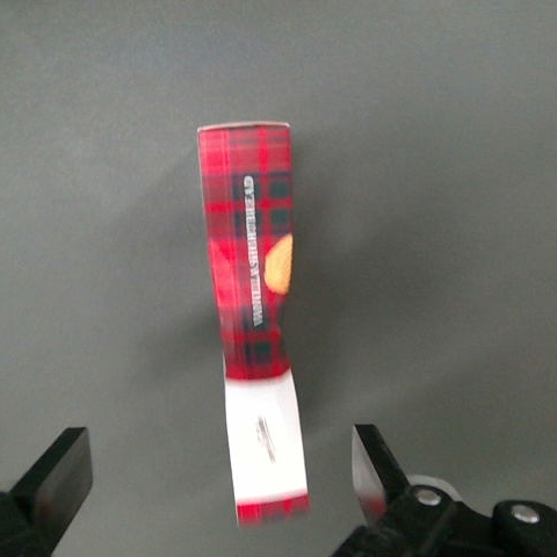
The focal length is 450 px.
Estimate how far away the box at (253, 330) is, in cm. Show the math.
Real span ≈ 20.9 cm
Opposite edges: (243, 122), (263, 519)
Span in the image = √((263 − 243)² + (519 − 122)²) = 398 px
Distance = focal length × real span / span in the image = 450 × 20.9 / 398 = 23.6 cm
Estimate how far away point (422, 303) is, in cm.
33.6
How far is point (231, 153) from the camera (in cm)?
20.2
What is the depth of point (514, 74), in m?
0.301
